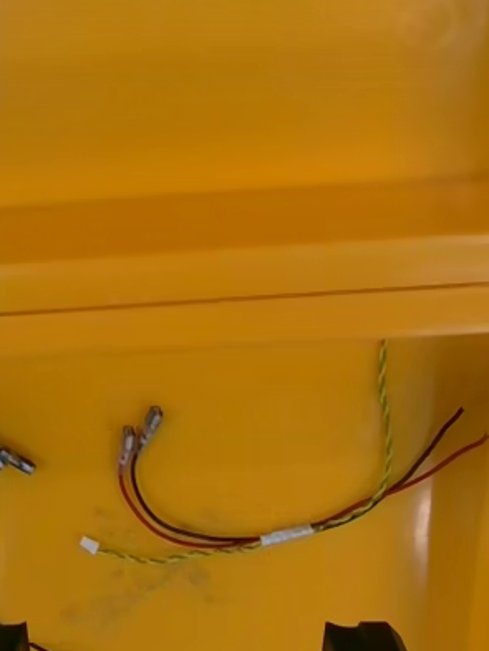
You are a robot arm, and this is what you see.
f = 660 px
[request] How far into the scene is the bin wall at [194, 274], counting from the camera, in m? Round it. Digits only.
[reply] 0.19
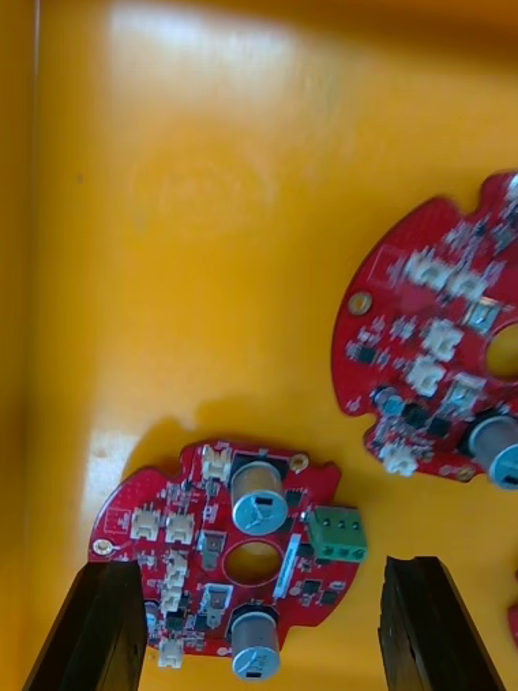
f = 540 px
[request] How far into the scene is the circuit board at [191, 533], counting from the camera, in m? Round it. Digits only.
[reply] 0.17
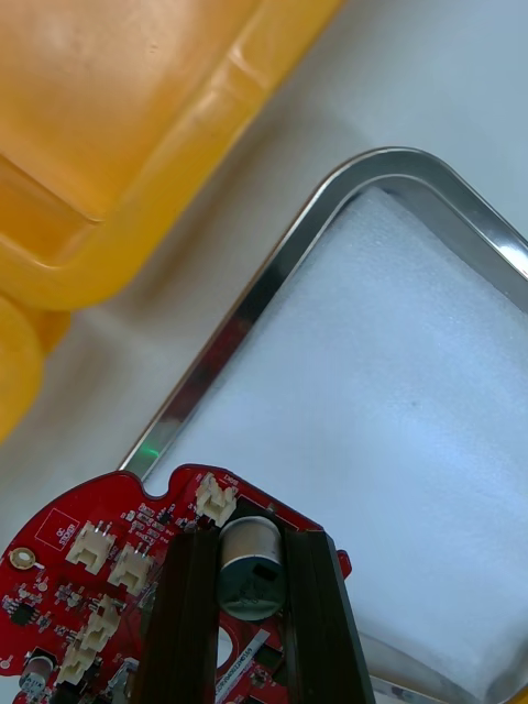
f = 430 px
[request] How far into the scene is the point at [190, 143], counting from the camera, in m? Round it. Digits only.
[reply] 0.12
